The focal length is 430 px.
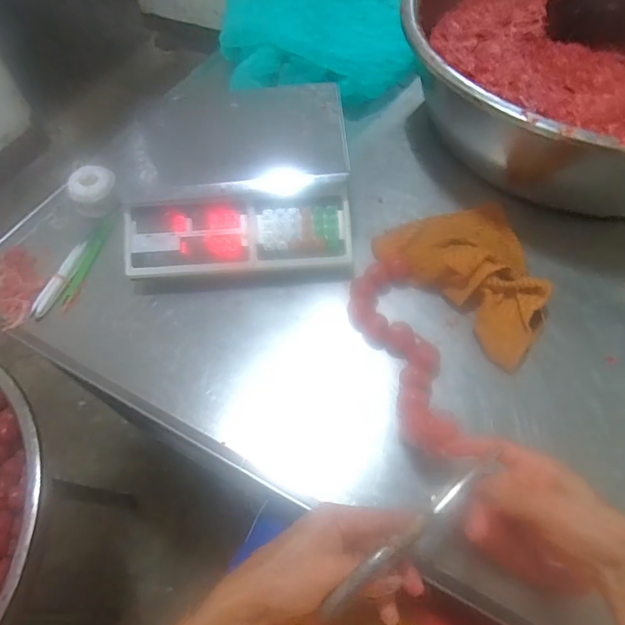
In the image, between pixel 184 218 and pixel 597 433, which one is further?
pixel 184 218

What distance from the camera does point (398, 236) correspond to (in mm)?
653

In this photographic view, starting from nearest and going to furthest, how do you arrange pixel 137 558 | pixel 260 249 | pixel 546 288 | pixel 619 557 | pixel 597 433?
pixel 619 557 < pixel 597 433 < pixel 546 288 < pixel 260 249 < pixel 137 558

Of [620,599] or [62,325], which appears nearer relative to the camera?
[620,599]

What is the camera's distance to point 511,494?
0.367 meters

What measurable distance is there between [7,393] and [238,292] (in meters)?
0.429

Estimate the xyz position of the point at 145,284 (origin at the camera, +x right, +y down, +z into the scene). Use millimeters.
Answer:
(-241, -40, 625)

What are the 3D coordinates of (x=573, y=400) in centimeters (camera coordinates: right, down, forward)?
(31.4, 10.6, 52.1)

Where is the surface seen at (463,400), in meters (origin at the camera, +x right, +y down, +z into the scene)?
(0.181, 0.106, 0.519)

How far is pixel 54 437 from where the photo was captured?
1.187 metres

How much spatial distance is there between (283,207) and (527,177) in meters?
0.372

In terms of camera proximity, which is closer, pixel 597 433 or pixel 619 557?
pixel 619 557

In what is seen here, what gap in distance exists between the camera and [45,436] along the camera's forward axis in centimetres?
116.9

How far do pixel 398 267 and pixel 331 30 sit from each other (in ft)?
1.870

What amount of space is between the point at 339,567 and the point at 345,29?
94.4cm

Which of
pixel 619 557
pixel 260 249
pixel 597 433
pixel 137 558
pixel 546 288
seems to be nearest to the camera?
pixel 619 557

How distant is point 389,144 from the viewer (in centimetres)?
77.7

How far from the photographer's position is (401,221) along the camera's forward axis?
0.682m

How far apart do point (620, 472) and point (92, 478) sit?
119.9 centimetres

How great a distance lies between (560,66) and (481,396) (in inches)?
21.33

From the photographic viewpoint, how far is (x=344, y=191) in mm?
621

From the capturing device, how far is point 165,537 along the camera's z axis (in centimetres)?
112.8

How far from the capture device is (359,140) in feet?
2.585
